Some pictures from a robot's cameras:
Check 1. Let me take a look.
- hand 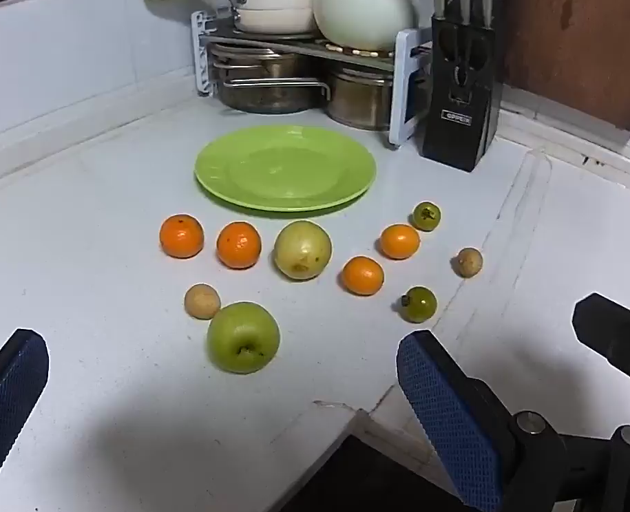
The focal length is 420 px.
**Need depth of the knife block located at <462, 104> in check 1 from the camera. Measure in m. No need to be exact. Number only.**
0.52

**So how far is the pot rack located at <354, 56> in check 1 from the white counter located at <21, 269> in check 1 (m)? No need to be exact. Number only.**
0.49

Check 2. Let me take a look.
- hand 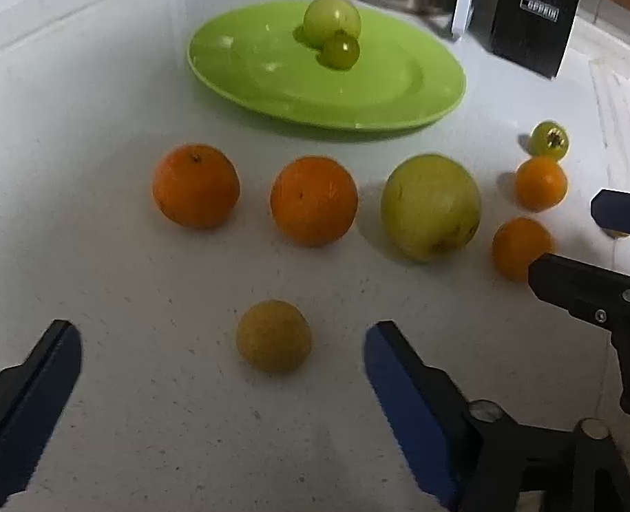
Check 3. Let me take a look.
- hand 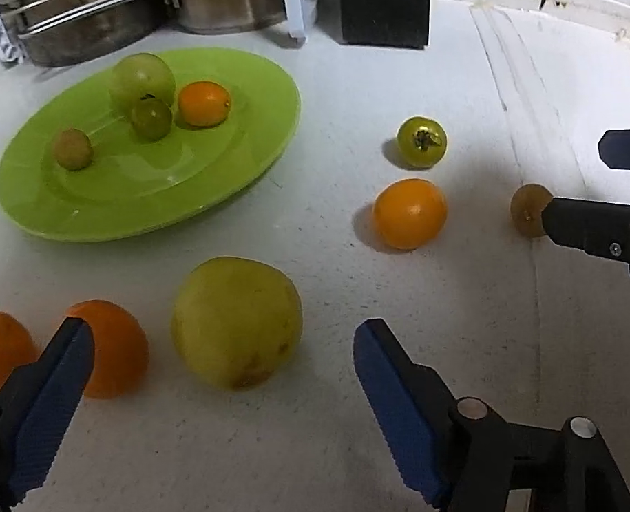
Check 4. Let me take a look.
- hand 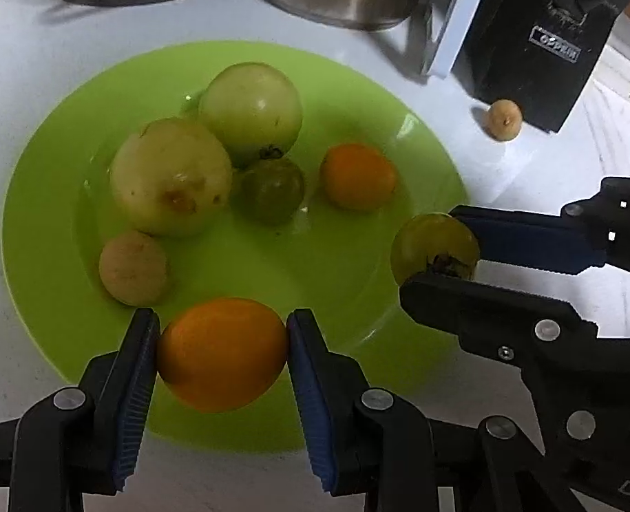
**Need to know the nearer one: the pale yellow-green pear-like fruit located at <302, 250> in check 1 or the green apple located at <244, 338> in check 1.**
green apple

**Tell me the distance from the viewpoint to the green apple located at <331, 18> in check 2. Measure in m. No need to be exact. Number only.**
0.31

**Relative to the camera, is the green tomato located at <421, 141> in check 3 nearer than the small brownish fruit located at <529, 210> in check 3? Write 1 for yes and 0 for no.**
0

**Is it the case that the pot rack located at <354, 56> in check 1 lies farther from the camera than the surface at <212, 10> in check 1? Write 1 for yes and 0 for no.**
0

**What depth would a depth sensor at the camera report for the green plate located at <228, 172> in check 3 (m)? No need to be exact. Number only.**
0.23

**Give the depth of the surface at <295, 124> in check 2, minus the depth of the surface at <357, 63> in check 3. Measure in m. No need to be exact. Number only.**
-0.07

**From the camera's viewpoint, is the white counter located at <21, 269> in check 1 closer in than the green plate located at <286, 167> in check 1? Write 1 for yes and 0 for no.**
1

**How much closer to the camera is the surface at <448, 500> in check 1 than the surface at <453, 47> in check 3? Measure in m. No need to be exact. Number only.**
0.11

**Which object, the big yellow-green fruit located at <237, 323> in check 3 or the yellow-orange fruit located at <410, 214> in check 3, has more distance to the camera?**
yellow-orange fruit

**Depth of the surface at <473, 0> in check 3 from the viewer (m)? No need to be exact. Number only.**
0.44

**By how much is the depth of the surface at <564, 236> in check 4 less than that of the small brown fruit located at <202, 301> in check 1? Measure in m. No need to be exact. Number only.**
0.20

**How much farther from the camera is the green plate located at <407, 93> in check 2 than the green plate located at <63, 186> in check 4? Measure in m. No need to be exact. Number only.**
0.13

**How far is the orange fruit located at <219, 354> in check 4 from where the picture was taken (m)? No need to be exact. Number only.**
0.10

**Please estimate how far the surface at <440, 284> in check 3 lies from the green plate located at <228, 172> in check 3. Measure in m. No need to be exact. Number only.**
0.13

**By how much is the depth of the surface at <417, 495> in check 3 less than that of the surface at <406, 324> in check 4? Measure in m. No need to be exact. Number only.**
0.04

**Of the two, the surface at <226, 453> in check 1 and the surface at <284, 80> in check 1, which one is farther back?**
surface at <284, 80> in check 1

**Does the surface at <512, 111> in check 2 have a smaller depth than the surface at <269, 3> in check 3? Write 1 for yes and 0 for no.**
1

